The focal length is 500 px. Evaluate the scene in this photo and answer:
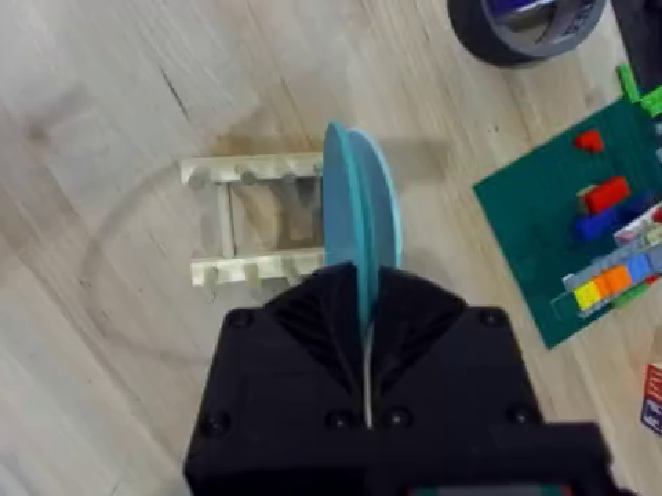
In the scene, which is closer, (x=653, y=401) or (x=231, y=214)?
(x=231, y=214)

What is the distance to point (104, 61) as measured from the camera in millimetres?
316

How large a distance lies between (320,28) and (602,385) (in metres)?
0.384

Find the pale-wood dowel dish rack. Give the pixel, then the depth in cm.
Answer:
(253, 219), 35.3 cm

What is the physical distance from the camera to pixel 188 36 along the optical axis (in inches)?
12.66

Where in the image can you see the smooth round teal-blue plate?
(363, 207)

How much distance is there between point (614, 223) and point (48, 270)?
0.410m

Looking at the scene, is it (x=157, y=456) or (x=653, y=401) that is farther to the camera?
(x=653, y=401)

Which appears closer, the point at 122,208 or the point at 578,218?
the point at 122,208

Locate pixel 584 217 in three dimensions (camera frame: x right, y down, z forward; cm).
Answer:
(20.0, -2.5, 38.8)

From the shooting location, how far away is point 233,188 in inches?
13.59

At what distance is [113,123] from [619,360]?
45.0 centimetres

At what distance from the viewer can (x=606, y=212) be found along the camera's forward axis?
38.0cm

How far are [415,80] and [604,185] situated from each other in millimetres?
168

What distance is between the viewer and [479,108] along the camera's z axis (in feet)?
1.200

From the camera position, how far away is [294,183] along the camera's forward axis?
353 millimetres

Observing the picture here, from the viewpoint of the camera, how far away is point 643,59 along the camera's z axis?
131.5 centimetres

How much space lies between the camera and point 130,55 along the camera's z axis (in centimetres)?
31.8

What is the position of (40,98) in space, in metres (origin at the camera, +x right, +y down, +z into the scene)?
(-0.175, -0.091, 0.315)
